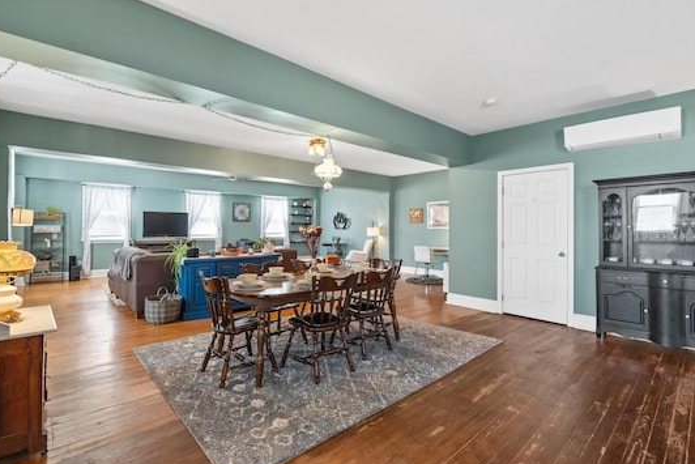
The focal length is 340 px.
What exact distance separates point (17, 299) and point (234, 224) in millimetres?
8909

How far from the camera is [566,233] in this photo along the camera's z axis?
4.56 metres

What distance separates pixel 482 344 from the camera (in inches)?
149

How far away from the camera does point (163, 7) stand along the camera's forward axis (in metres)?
2.38

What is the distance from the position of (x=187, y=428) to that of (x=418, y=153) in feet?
13.3

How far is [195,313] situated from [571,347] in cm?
473

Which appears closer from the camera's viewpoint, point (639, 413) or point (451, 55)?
point (639, 413)

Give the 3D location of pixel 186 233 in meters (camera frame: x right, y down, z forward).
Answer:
(-4.51, 0.04, 9.43)

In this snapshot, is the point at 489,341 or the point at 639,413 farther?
the point at 489,341

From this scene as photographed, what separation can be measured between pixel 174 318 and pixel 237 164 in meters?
3.01

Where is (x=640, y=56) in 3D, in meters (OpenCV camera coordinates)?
(2.57, -1.54, 3.07)

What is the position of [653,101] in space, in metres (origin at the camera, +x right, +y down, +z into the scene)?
(3.49, -1.49, 3.98)

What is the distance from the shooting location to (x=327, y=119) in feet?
11.3

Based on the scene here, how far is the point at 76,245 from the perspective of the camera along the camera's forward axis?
8.23 m

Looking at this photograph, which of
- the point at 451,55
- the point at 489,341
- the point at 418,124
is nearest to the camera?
the point at 451,55

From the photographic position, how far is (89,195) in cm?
837

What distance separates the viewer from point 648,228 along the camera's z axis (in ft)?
13.0

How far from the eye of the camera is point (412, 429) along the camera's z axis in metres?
2.19

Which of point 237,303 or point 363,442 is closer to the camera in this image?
point 363,442

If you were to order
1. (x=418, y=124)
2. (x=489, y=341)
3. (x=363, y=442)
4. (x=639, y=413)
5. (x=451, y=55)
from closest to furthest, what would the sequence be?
(x=363, y=442) → (x=639, y=413) → (x=451, y=55) → (x=489, y=341) → (x=418, y=124)

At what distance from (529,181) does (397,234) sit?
540 cm

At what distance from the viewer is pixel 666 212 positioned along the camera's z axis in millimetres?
3867

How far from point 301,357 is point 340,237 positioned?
330 inches
